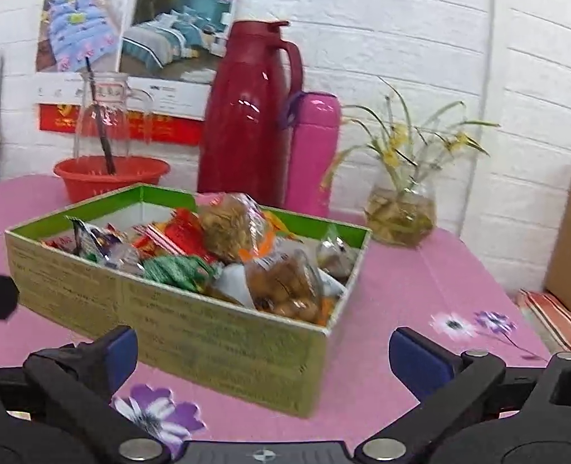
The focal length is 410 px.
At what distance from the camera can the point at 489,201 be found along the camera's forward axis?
0.675 meters

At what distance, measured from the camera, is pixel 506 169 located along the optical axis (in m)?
0.654

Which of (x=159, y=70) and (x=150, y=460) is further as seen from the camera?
(x=159, y=70)

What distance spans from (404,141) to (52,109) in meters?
0.654

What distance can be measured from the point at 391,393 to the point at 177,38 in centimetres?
61.9

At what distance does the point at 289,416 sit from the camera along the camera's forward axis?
0.249 m

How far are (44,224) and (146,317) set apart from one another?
0.163 m

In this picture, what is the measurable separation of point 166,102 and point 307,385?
570 mm

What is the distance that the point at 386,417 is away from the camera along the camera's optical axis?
25.5 cm

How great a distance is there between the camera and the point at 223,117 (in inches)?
22.73

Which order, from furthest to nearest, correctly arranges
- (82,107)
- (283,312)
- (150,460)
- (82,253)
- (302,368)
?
(82,107), (82,253), (283,312), (302,368), (150,460)

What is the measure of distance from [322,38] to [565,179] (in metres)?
0.510

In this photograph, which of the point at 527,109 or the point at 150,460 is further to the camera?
the point at 527,109

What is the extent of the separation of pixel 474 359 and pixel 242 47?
22.08 inches

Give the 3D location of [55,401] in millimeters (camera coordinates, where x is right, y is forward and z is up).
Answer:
(-43, 65, -32)

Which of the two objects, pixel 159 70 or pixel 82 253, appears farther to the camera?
pixel 159 70

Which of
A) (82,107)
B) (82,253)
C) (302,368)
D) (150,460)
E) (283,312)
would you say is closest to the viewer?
(150,460)

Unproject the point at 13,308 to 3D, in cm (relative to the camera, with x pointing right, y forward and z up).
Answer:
(-11.3, 14.5, -3.2)

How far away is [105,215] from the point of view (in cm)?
42.4

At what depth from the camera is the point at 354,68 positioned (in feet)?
2.093

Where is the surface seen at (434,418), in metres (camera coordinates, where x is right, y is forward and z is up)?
(0.027, 0.066, -0.033)

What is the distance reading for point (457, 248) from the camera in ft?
2.000

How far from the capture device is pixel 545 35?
57.0 cm
